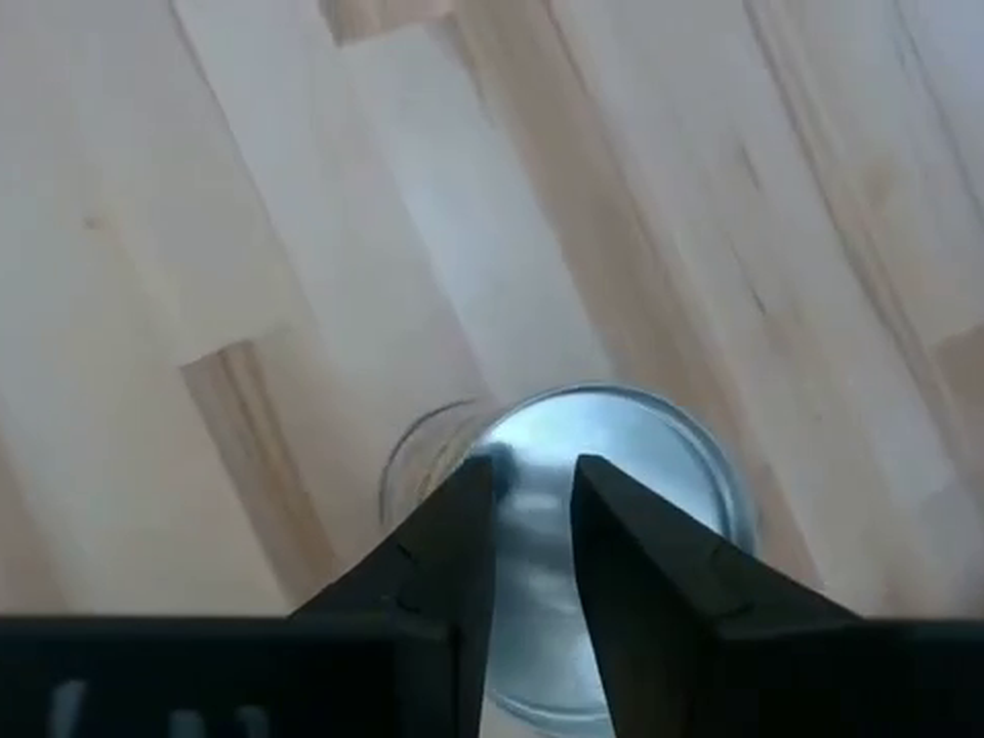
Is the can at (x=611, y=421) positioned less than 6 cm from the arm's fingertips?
Yes

